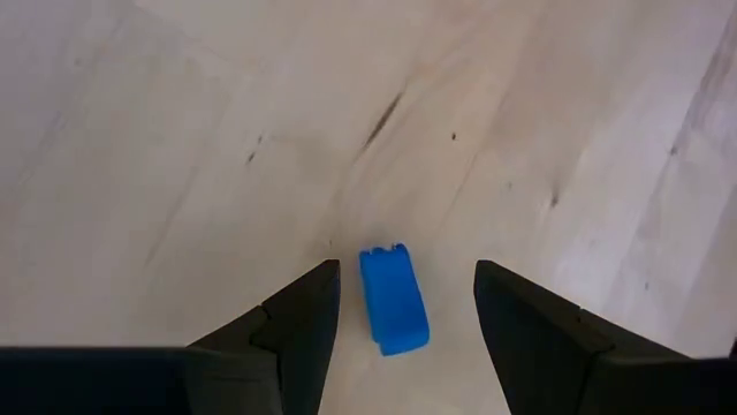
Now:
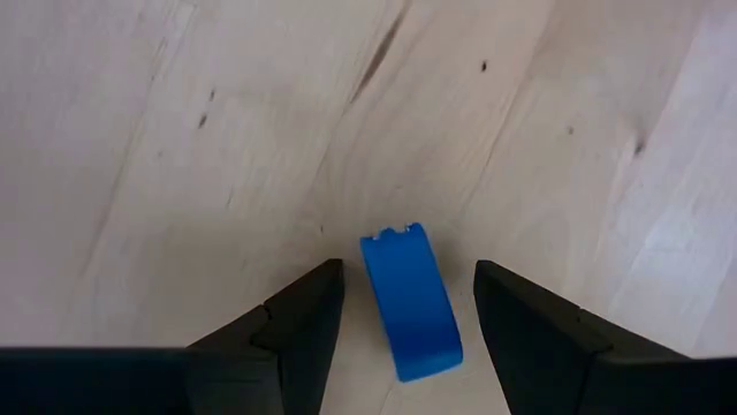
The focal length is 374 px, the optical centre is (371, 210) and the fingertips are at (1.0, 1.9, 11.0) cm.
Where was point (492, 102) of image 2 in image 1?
[458, 161]
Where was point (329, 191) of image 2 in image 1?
[338, 216]
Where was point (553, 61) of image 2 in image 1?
[500, 137]
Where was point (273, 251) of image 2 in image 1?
[296, 258]
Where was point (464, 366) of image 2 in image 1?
[431, 343]
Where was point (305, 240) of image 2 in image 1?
[319, 250]
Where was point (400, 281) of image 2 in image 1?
[384, 282]
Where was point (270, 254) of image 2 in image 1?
[293, 259]
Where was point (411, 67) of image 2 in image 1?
[404, 132]
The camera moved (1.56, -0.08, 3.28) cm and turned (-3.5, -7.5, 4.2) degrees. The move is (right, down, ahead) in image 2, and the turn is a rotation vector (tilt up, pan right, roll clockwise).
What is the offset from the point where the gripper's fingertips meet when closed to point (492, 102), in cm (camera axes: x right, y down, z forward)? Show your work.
In image 1: (458, 161)
Lens distortion: small
With the camera's turn undone = (458, 161) rotated by (3.5, 7.5, -4.2) degrees = (508, 127)
Disparity in y = 127 - 102 = 25 px
Pixels from centre = 127 - 210 = -83 px
Depth = (focal length * move down - pixels from centre * move ahead) / disparity = (374 * (-0.08) - (-83) * 3.28) / 25 = (-29.92 - (-272.24)) / 25 = 242.32 / 25 = 9.7 cm
Right of the camera = (x - centre x) * depth / focal length = (492 - 371) * 9.7 / 374 = 3.1 cm
Down from the camera = (y - centre y) * depth / focal length = (102 - 210) * 9.7 / 374 = -2.8 cm
From the fingertips = (right, down, depth) - fingertips = (3.1, -2.8, 9.7) - (1.0, 1.9, 11.0) = (2.1, -4.7, -1.3) cm
Between the fingers? no
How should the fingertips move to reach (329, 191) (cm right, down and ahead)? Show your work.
In image 1: (338, 216)
Lens distortion: small
With the camera's turn undone = (338, 216) rotated by (3.5, 7.5, -4.2) degrees = (387, 194)
Disparity in x = 387 - 329 = 58 px
Pixels from centre = 387 - 371 = 16 px
Depth = (focal length * move right - pixels from centre * move ahead) / disparity = (374 * 1.56 - 16 * 3.28) / 58 = (583.44 - 52.48) / 58 = 530.96 / 58 = 9.2 cm
Right of the camera = (x - centre x) * depth / focal length = (329 - 371) * 9.2 / 374 = -1.0 cm
Down from the camera = (y - centre y) * depth / focal length = (191 - 210) * 9.2 / 374 = -0.5 cm
From the fingertips = (right, down, depth) - fingertips = (-1.0, -0.5, 9.2) - (1.0, 1.9, 11.0) = (-2.0, -2.4, -1.8) cm
Between the fingers? no
